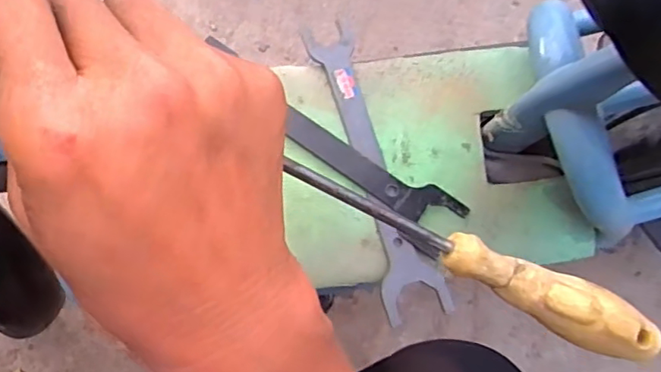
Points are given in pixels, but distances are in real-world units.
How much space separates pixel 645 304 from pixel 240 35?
0.808 metres

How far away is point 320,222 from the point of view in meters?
0.621

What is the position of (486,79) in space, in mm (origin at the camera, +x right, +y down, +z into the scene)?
(164, -116, 661)

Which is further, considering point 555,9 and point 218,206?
point 555,9

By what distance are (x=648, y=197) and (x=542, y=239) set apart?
4.11 inches

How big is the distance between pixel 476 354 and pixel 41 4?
379mm

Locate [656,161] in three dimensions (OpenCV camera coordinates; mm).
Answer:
(356, -28, 709)

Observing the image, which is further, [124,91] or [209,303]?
[209,303]

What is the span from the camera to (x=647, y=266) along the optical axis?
3.120 feet

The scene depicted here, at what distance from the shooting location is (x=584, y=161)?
54.0 cm

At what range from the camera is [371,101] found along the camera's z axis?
659mm

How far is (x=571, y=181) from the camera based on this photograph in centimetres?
55.9

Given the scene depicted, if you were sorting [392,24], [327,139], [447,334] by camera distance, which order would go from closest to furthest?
[327,139], [447,334], [392,24]

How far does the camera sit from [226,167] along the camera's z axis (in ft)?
0.552

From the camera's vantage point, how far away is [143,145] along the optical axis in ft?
0.480

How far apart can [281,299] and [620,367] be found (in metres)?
0.843

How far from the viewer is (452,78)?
0.666 meters

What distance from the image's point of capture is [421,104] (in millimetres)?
661

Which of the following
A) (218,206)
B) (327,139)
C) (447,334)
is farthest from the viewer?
(447,334)

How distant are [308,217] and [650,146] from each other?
14.71 inches

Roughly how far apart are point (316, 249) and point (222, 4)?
65.5 cm

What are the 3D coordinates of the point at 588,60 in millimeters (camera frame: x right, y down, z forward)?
(205, -103, 509)

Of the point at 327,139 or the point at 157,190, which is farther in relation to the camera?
the point at 327,139
